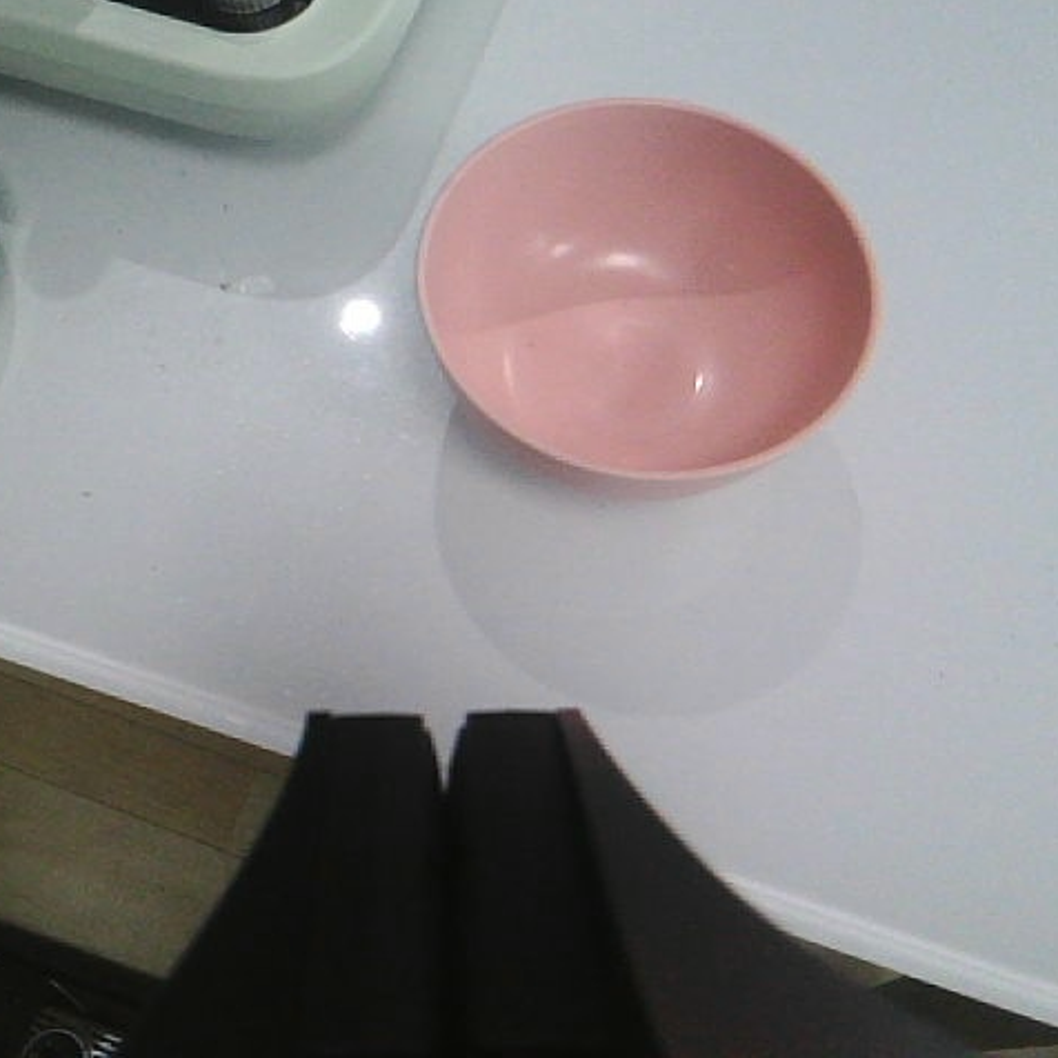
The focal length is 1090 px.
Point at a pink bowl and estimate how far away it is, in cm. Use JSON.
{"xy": [645, 285], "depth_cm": 38.1}
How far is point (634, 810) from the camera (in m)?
0.092
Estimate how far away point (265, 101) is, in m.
0.365
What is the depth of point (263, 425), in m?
0.371
